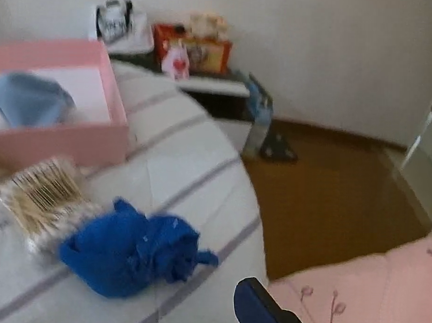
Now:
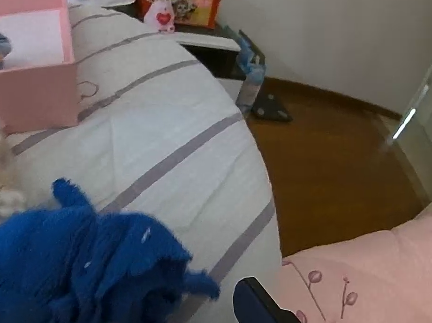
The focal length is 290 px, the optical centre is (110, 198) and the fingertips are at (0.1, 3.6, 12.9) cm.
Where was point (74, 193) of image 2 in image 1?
[128, 207]
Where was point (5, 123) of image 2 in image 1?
[75, 160]
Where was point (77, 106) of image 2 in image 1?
[125, 150]
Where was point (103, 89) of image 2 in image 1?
[140, 137]
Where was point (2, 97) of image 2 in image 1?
[74, 142]
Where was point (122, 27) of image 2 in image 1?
[150, 86]
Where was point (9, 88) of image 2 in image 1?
[80, 136]
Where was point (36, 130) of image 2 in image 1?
[97, 166]
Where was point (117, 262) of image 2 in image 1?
[161, 237]
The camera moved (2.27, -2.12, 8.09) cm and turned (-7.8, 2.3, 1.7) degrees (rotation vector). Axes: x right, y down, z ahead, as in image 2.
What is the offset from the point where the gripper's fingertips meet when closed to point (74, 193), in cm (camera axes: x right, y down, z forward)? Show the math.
Match in image 1: (128, 207)
Lens distortion: small
Without the rotation = (128, 207) rotated by (7.8, -2.3, -1.7) degrees = (116, 167)
Shift in x = 116 − 74 = 42 px
Pixels from centre = 116 − 110 = 6 px
Depth = (focal length × move right − pixels from centre × move ahead) ÷ shift = (290 × 2.27 − 6 × 8.09) ÷ 42 = (658.3 − 48.54) ÷ 42 = 609.76 ÷ 42 = 14.5 cm
Right of the camera = (x − centre x) × depth ÷ focal length = (74 − 110) × 14.5 ÷ 290 = -1.8 cm
Down from the camera = (y − centre y) × depth ÷ focal length = (193 − 198) × 14.5 ÷ 290 = -0.2 cm
Offset = (right, down, depth) − fingertips = (-1.8, -0.2, 14.5) − (0.1, 3.6, 12.9) = (-1.9, -3.8, 1.6) cm
Between the fingers? no
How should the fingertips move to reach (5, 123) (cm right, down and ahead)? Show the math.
Match in image 1: (75, 160)
Lens distortion: too large to triangulate
Depth by eye ≈ 16.8 cm
Right of the camera ≈ -6.6 cm
Down from the camera ≈ -4.7 cm
Offset = (right, down, depth) − fingertips = (-6.6, -4.7, 16.8) − (0.1, 3.6, 12.9) = (-6.7, -8.3, 3.9) cm
Between the fingers? no
